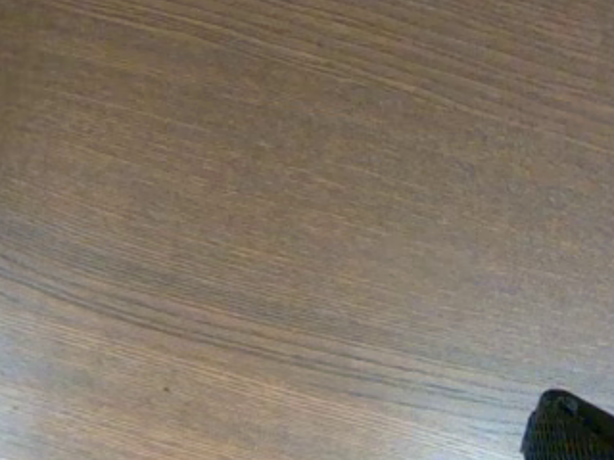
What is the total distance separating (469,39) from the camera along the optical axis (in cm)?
33.6

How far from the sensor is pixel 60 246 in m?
0.34

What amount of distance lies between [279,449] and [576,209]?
0.704 ft

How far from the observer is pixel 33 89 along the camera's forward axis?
0.33 m

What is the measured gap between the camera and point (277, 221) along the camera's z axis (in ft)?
1.14

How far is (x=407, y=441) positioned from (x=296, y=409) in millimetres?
67

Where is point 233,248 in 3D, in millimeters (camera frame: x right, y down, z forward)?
(-42, 10, 349)

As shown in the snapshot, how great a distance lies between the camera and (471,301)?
36.2cm

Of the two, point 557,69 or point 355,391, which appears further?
point 355,391

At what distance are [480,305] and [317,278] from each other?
0.301ft

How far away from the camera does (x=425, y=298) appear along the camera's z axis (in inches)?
14.18

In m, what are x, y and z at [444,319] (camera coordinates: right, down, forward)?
(0.075, 0.050, 0.363)

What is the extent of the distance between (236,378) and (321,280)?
0.248 ft

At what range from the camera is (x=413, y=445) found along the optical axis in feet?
1.23

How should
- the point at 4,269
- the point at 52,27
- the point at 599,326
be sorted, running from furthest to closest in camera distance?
1. the point at 599,326
2. the point at 4,269
3. the point at 52,27

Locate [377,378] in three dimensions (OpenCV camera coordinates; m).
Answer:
(0.038, 0.085, 0.367)

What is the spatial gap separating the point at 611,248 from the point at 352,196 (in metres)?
0.14

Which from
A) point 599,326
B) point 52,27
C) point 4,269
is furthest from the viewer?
point 599,326

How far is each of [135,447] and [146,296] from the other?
0.09 metres

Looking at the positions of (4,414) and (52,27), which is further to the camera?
(4,414)

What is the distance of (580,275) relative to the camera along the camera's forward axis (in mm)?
363

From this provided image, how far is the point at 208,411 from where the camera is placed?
365mm
